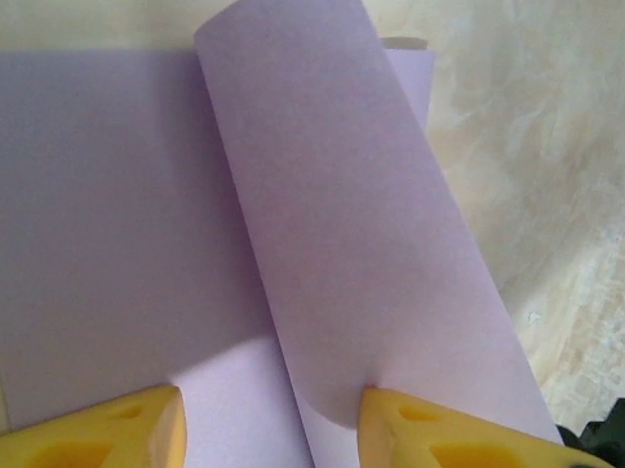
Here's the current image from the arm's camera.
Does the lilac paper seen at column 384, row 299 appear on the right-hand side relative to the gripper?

Yes

